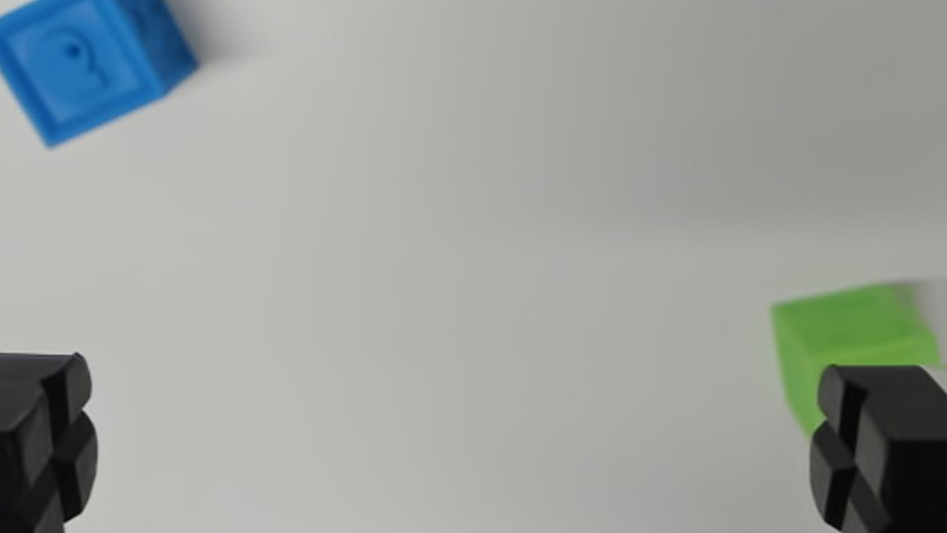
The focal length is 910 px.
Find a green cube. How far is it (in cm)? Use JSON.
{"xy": [874, 325], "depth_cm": 40.6}
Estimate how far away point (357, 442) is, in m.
0.46
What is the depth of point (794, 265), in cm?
43.4
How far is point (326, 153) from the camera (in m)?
0.42
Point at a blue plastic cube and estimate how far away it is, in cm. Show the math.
Pixel: (96, 49)
Endpoints: (13, 91), (169, 12)
Apparent size = sqrt((169 - 13)^2 + (91 - 12)^2) = 175 px
Real size: about 7.0 cm
Distance from the camera = focal length * real size / apparent size = 910 * 7.0 / 175 = 36.4 cm
